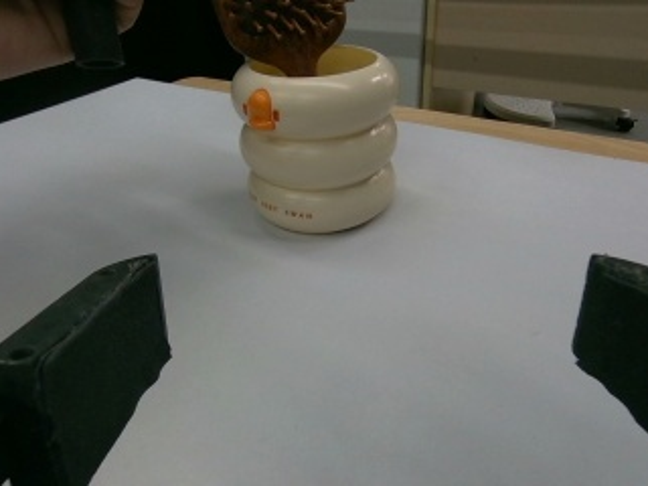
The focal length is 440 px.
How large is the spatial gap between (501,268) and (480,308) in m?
0.038

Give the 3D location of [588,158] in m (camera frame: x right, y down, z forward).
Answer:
(0.217, -0.069, 0.356)

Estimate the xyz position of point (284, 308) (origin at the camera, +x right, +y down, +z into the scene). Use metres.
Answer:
(-0.021, 0.035, 0.237)

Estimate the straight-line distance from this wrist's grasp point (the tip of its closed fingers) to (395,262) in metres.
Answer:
0.155

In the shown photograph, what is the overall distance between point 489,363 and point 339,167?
134 millimetres

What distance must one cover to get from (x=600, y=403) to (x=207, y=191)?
0.948 feet

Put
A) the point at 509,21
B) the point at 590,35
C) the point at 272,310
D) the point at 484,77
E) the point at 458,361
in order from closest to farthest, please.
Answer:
the point at 458,361 → the point at 272,310 → the point at 590,35 → the point at 509,21 → the point at 484,77

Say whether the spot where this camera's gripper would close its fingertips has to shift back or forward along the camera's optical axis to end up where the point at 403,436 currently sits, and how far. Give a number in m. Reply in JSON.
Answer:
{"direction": "forward", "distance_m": 0.062}

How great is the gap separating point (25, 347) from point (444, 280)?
21.8cm

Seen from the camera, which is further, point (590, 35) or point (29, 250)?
point (590, 35)

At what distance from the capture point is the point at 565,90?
128.2 cm

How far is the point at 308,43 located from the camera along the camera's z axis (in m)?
0.264

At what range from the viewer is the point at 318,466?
0.166 metres

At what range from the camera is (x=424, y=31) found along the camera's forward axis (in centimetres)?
138.4

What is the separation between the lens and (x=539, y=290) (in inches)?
9.27

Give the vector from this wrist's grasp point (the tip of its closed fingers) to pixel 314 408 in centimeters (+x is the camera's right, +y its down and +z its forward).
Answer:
(-1.4, 6.4, 7.5)

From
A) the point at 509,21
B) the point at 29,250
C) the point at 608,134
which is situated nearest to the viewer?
the point at 29,250

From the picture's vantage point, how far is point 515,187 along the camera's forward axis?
325mm

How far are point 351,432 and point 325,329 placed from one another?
0.189 ft

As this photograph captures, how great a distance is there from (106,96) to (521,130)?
0.512 metres

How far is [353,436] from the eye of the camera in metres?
0.176

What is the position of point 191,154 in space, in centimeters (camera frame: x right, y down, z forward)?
(-12.2, -8.1, 40.8)

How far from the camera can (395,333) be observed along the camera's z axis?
219 mm

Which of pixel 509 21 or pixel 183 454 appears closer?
pixel 183 454

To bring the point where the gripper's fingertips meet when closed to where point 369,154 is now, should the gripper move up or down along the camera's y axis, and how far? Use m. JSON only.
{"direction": "up", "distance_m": 0.059}

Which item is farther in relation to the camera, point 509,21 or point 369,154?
point 509,21

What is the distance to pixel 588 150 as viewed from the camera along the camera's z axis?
402mm
